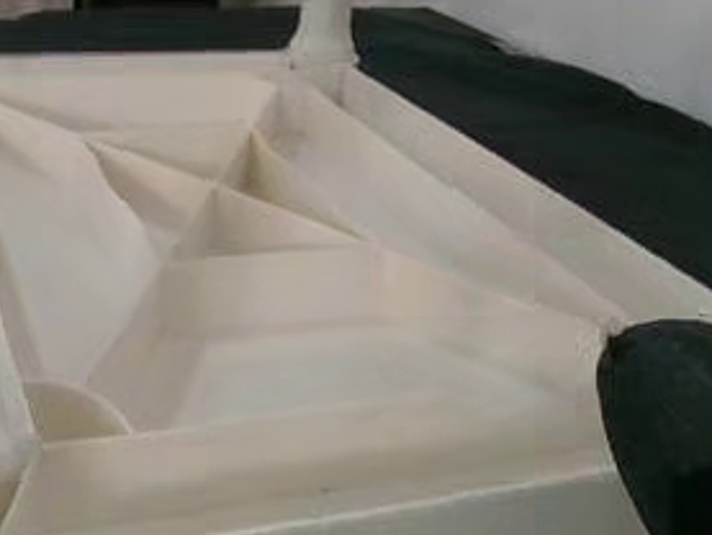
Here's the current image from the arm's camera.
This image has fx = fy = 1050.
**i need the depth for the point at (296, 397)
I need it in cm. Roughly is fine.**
35 cm.

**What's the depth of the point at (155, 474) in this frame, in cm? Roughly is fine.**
27 cm.

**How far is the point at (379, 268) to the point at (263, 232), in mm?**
65 mm.

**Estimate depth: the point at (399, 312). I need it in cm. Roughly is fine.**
41 cm.

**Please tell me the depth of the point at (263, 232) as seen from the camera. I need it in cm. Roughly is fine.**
46 cm.

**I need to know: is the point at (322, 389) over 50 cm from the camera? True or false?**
False.

